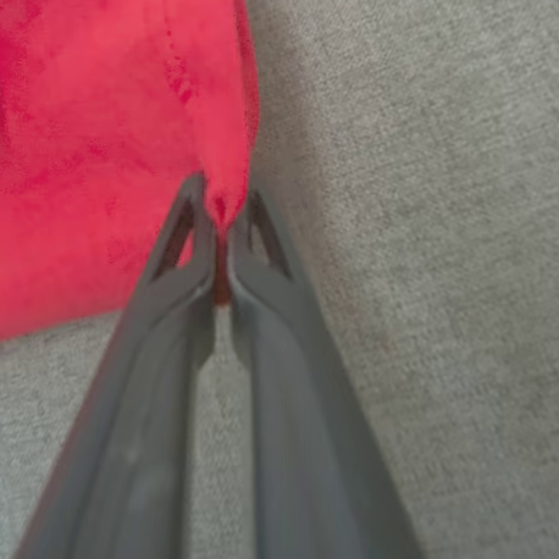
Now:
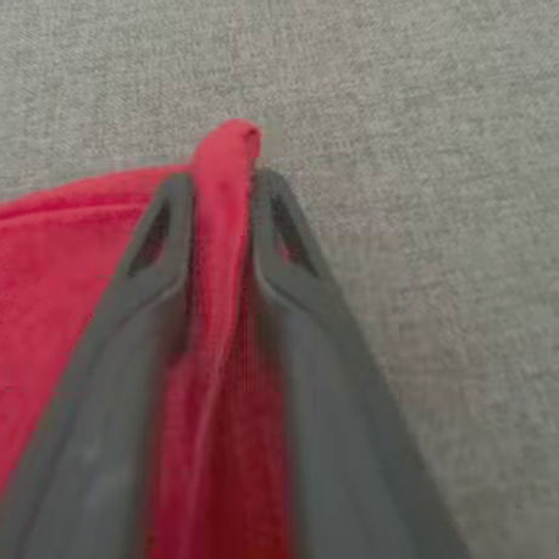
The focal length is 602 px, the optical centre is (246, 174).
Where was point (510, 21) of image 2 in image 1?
out of view
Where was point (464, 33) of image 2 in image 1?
out of view
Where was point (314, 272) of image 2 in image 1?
on the gripper
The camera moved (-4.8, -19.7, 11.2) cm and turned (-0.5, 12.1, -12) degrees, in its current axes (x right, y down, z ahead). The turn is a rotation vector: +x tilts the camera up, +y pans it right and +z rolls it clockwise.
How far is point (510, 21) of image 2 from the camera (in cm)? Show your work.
Match in image 1: out of view, so can't triangulate
Estimated depth: about 12.2 cm
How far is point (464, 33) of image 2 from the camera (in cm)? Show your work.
Match in image 1: out of view, so can't triangulate
Estimated depth: about 12.1 cm
